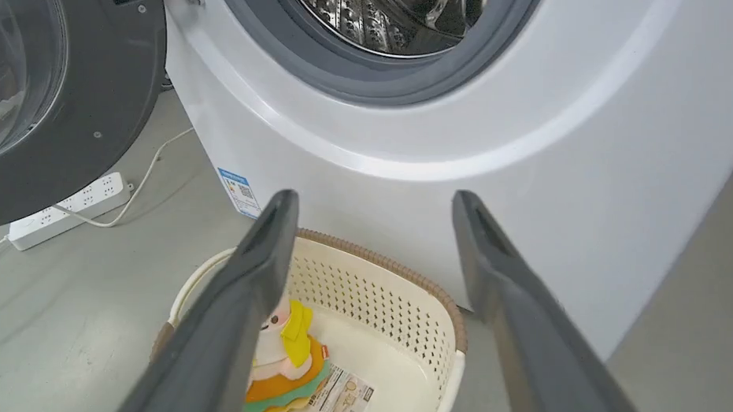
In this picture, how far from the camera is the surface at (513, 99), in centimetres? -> Around 30 centimetres
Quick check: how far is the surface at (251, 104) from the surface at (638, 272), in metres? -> Around 0.44 metres
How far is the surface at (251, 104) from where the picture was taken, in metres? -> Around 0.47 metres
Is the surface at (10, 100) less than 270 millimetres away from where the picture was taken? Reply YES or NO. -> NO
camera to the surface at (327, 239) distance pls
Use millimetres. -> Around 486 millimetres
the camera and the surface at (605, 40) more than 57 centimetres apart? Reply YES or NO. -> NO
